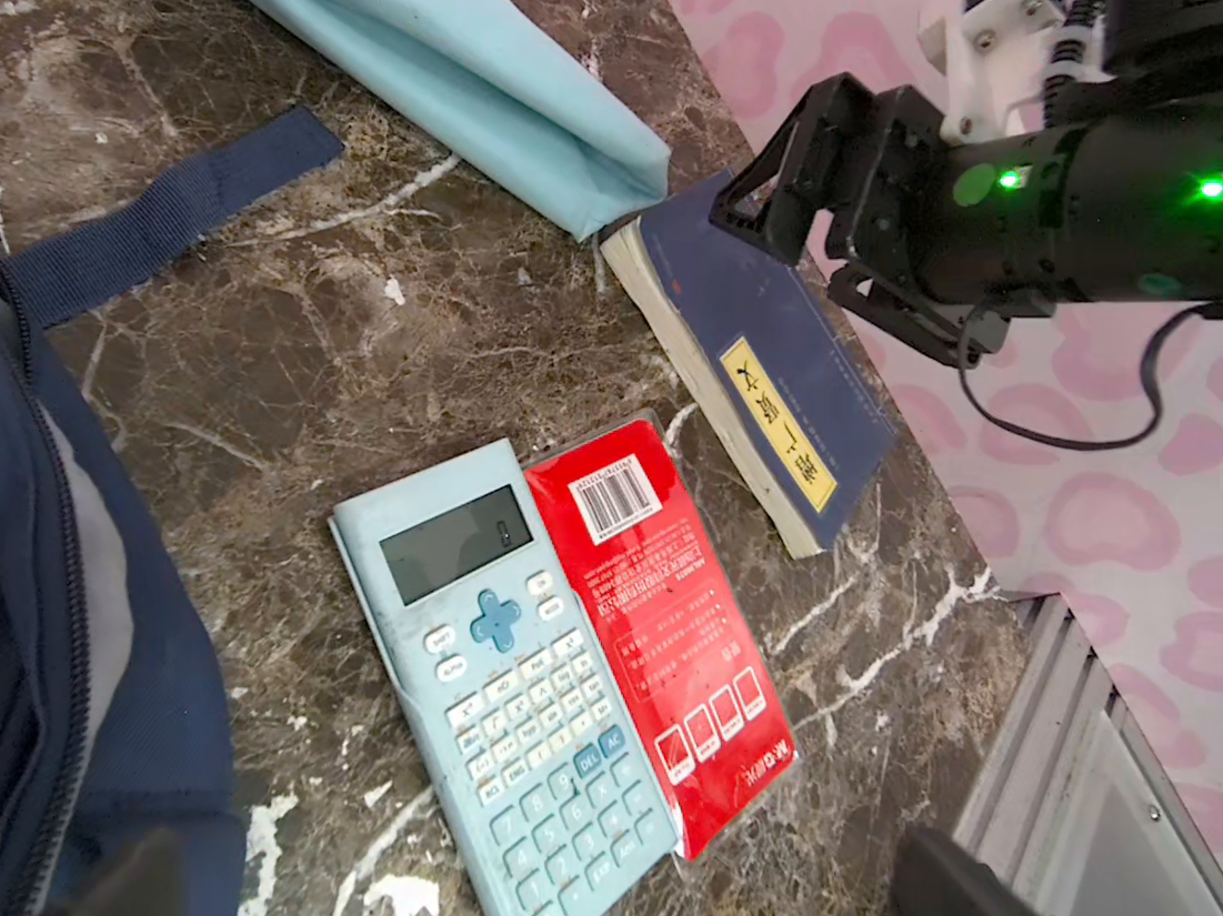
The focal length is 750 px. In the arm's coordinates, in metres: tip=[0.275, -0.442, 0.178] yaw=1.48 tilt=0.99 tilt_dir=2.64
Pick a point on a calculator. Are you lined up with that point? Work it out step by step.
Calculator: at (505, 691)
Going straight down, the gripper lands at: (234, 826)
Offset right in the picture ≈ 0.084 m
Offset up in the picture ≈ 0.039 m
Picture right, in the arm's axes = (cos(yaw), sin(yaw)) = (cos(1.48), sin(1.48)) = (0.091, 0.996)
Picture up, in the arm's axes = (-sin(yaw), cos(yaw)) = (-0.996, 0.091)
Move = offset right × picture right + offset up × picture up = 0.084 × (0.091, 0.996) + 0.039 × (-0.996, 0.091) = (-0.031, 0.087) m
Target = tip + move = (0.275, -0.442) + (-0.031, 0.087) = (0.244, -0.355) m
Length of the move = √((-0.031)² + 0.087²) = 0.092 m
Lined up (within 0.02 m)? 0.092 ≥ 0.02, so no
